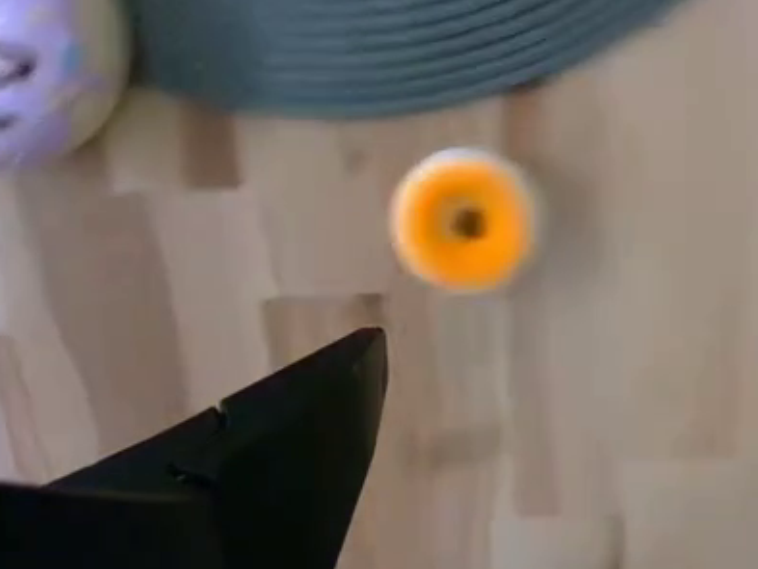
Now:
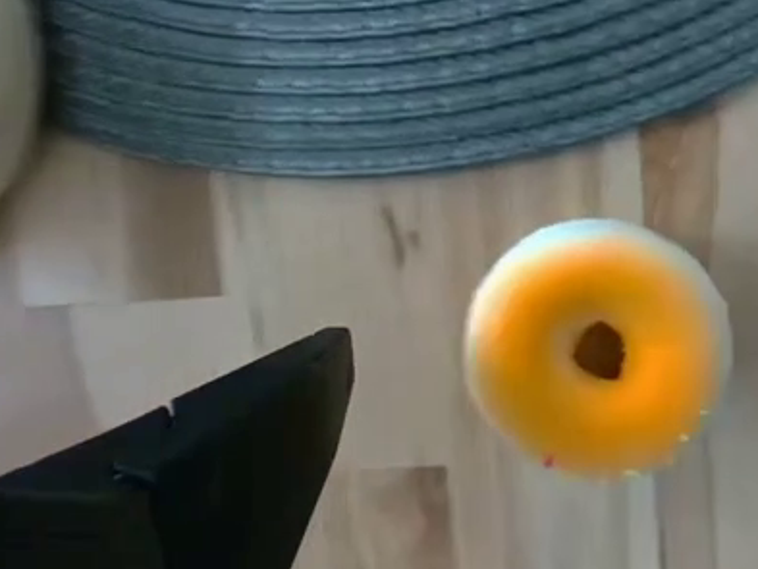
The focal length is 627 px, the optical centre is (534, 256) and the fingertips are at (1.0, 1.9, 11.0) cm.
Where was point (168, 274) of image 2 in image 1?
[206, 174]
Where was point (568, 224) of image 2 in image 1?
[455, 150]
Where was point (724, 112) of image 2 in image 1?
[547, 87]
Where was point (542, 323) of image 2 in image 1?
[439, 206]
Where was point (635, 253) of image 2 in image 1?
[491, 171]
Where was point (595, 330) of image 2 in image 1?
[468, 211]
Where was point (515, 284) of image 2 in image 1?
[423, 185]
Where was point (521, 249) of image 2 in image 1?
[427, 163]
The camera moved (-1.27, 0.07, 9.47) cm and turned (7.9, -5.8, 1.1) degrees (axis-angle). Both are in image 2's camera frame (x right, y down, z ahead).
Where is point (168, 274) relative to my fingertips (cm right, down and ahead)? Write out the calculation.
In image 1: (206, 174)
Lens distortion: small
Corrected for the turn = (206, 174) rotated by (-7.9, 5.8, -1.1) degrees = (285, 268)
Parallax in x = 285 - 168 = 117 px
Pixels from centre = 285 - 534 = -249 px
Depth = (focal length * move right - pixels from centre * move ahead) / parallax = (627 * (-1.27) - (-249) * 9.47) / 117 = (-796.29 - (-2358.03)) / 117 = 1561.74 / 117 = 13.3 cm
Right of the camera = (x - centre x) * depth / focal length = (168 - 534) * 13.3 / 627 = -7.8 cm
Down from the camera = (y - centre y) * depth / focal length = (274 - 256) * 13.3 / 627 = 0.4 cm
From the fingertips = (right, down, depth) - fingertips = (-7.8, 0.4, 13.3) - (1.0, 1.9, 11.0) = (-8.8, -1.5, 2.3) cm
Between the fingers? no
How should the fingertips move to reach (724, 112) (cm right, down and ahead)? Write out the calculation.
In image 1: (547, 87)
Lens distortion: small
Corrected for the turn = (547, 87) rotated by (-7.9, 5.8, -1.1) degrees = (607, 175)
Parallax in x = 607 - 724 = -117 px
Pixels from centre = 607 - 534 = 73 px
Depth = (focal length * move right - pixels from centre * move ahead) / parallax = (627 * (-1.27) - 73 * 9.47) / (-117) = (-796.29 - 691.31) / (-117) = -1487.6 / (-117) = 12.7 cm
Right of the camera = (x - centre x) * depth / focal length = (724 - 534) * 12.7 / 627 = 3.8 cm
Down from the camera = (y - centre y) * depth / focal length = (112 - 256) * 12.7 / 627 = -2.9 cm
From the fingertips = (right, down, depth) - fingertips = (3.8, -2.9, 12.7) - (1.0, 1.9, 11.0) = (2.8, -4.8, 1.7) cm
Between the fingers? no
